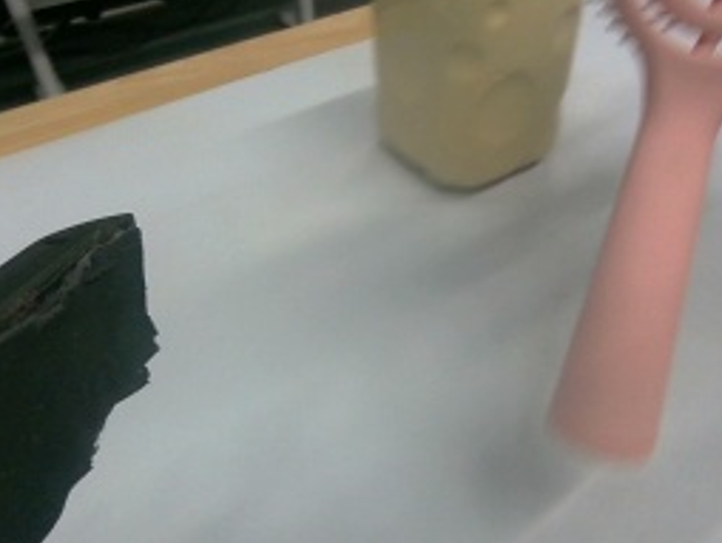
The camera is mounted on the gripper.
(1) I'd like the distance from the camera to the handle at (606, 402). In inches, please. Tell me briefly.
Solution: From the viewpoint of this photo, the handle at (606, 402) is 6.2 in away.
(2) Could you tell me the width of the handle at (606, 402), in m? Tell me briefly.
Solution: The estimated width of the handle at (606, 402) is 0.023 m.
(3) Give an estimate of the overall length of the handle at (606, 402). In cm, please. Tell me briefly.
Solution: Measured along its longest side, the handle at (606, 402) is about 9.2 cm.
